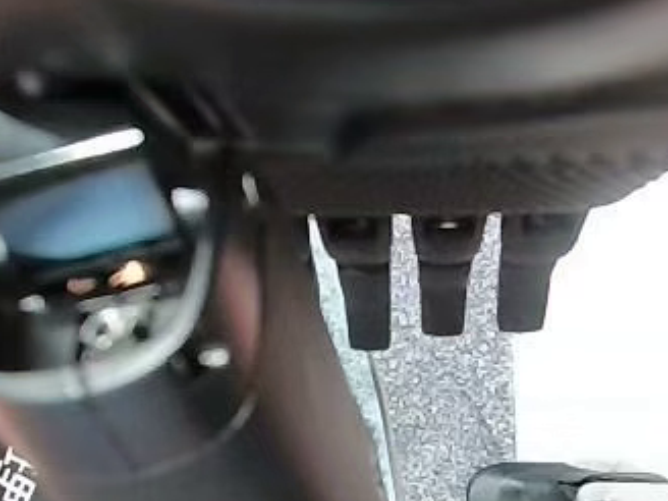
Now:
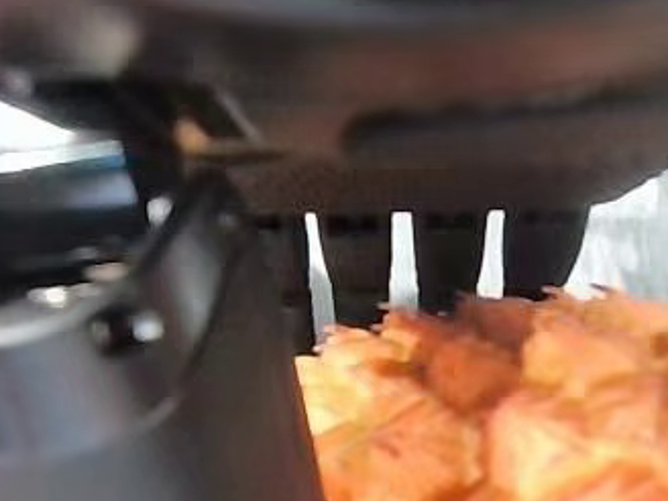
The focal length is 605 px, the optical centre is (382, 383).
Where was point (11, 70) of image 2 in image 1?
on the gripper
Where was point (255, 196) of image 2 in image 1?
on the gripper
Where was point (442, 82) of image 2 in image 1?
on the gripper
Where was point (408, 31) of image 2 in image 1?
on the gripper
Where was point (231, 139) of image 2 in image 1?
on the gripper
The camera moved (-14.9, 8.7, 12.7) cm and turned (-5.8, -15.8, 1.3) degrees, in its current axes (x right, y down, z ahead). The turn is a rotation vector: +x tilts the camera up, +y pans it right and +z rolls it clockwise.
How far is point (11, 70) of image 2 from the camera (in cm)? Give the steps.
Match in image 1: it moves with the camera, so can't triangulate
Depth ≈ 4.6 cm
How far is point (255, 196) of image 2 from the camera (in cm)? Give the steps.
Match in image 1: it moves with the camera, so can't triangulate
Depth ≈ 6.9 cm
